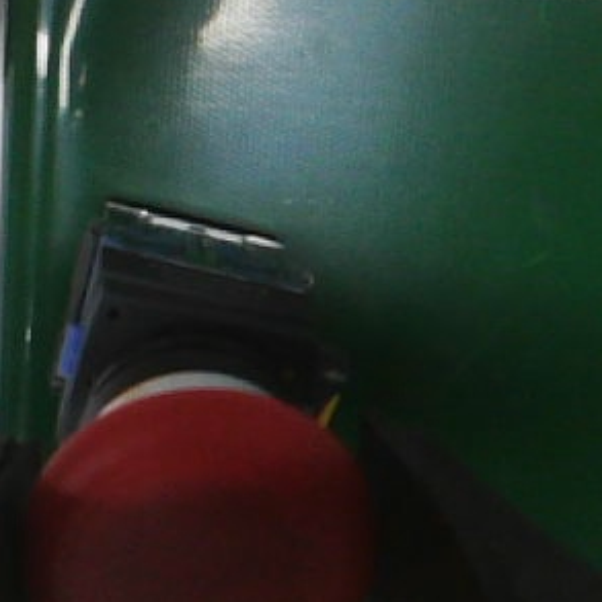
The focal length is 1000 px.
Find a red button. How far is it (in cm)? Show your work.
Location: (200, 520)
Opposite edges: (29, 545), (370, 545)
Apparent span = 370 - 29 = 341 px
Physical span ~ 3.8 cm
Depth = focal length * physical span / apparent span = 1000 * 3.8 / 341 = 11.1 cm
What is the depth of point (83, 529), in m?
0.109
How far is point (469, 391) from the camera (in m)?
0.187
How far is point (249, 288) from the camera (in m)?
0.150
